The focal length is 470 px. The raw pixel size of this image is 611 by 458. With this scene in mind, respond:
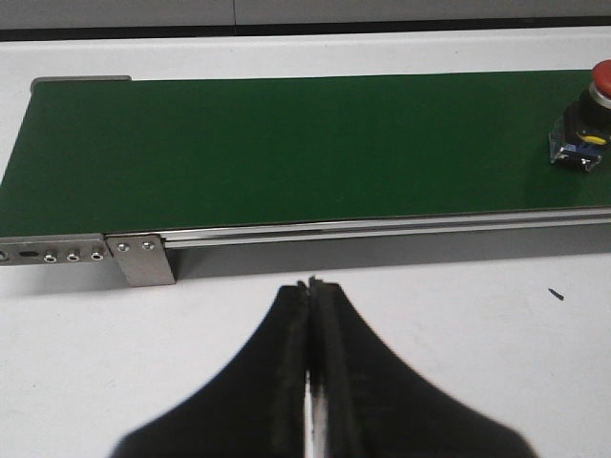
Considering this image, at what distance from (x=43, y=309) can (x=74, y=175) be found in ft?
0.335

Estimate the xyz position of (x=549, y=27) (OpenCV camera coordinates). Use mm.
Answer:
(307, -228, 595)

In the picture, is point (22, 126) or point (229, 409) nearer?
point (229, 409)

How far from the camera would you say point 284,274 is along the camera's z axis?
373 millimetres

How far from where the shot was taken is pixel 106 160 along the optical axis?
0.340m

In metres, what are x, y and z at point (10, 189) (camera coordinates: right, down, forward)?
(-0.201, -0.013, 0.321)

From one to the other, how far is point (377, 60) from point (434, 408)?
1.693 ft

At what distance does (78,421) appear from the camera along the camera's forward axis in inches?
11.90

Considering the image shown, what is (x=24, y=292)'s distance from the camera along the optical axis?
0.350 metres

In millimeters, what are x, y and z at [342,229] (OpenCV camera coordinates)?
(25, 15, 325)

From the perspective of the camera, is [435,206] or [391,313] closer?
[435,206]

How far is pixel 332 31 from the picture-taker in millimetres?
565

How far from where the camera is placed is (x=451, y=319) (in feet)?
1.174

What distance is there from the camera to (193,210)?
318 mm

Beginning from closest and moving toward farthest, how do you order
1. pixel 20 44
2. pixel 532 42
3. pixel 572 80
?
pixel 572 80, pixel 20 44, pixel 532 42

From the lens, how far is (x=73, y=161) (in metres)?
0.338

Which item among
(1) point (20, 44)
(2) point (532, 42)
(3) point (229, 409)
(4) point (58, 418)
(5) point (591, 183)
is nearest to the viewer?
(3) point (229, 409)

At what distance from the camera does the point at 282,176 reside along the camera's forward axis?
0.340 metres

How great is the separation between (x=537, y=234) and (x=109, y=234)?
1.127 ft

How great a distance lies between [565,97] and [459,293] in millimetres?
194

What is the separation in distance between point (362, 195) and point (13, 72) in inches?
15.69

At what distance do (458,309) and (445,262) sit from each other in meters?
0.041

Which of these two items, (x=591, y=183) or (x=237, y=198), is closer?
(x=237, y=198)
